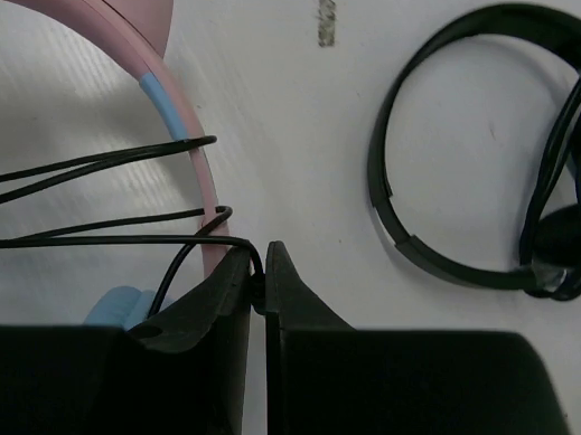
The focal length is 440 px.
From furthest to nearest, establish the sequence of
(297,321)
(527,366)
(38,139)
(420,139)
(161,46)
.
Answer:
1. (420,139)
2. (38,139)
3. (161,46)
4. (297,321)
5. (527,366)

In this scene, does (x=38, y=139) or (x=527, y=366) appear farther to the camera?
(x=38, y=139)

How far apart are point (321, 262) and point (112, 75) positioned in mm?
137

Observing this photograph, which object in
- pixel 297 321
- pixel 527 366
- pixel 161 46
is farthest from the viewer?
pixel 161 46

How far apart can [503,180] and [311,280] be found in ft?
0.416

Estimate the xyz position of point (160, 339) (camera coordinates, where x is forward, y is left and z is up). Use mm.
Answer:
(69, 20, -19)

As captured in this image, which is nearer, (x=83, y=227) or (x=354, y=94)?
(x=83, y=227)

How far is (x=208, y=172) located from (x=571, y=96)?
22.4 cm

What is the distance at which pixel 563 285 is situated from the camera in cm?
20.3

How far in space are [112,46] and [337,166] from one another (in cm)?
13.3

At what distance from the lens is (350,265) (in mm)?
228

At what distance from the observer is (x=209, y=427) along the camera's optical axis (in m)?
0.064

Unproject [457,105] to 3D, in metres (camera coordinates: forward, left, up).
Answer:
(0.249, -0.095, 0.064)

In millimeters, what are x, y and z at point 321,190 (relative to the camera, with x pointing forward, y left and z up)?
(226, -16, 14)

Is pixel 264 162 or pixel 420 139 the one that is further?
pixel 420 139

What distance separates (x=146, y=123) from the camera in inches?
8.13

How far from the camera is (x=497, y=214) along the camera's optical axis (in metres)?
0.251

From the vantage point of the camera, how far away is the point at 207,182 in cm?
14.0

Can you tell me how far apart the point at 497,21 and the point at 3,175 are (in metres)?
0.260

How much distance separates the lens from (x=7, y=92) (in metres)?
0.192

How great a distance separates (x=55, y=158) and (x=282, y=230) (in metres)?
0.112

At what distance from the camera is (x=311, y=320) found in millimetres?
83

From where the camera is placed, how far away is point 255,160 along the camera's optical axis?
219 mm
